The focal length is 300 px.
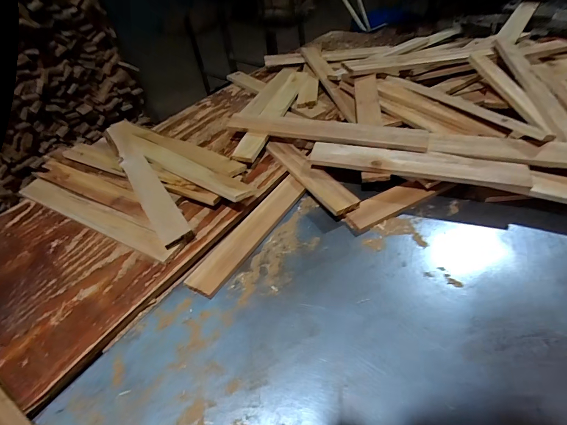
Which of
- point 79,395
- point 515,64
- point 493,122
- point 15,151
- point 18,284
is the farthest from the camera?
point 15,151

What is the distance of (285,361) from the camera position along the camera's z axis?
0.444 m

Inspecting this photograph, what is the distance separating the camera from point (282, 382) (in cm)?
42.5

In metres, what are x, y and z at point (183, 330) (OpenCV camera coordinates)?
(-0.161, 0.191, 0.486)

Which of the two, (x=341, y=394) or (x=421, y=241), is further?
(x=421, y=241)

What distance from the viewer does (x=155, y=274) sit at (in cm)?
54.3

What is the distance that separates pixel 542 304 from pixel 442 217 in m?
0.206

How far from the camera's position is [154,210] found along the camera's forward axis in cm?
62.2

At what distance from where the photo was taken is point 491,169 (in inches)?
22.63

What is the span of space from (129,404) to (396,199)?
1.866ft

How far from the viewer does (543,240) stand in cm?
53.4

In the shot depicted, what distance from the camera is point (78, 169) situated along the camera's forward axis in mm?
765

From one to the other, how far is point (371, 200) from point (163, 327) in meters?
0.445

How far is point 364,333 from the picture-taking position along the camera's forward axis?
1.529ft

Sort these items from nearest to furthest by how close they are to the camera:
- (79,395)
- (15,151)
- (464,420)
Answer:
(464,420) → (79,395) → (15,151)

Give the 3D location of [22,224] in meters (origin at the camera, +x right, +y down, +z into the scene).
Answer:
(-0.577, 0.026, 0.666)

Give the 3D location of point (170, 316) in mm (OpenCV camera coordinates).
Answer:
(-188, 174, 502)

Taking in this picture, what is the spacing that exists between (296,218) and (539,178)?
0.454 m

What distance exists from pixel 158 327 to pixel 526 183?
0.685 m

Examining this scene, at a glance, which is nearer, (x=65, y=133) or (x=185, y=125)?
(x=185, y=125)

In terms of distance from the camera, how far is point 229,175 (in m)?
0.672

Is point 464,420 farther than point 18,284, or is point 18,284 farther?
point 18,284

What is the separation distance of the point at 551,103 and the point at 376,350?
650 millimetres
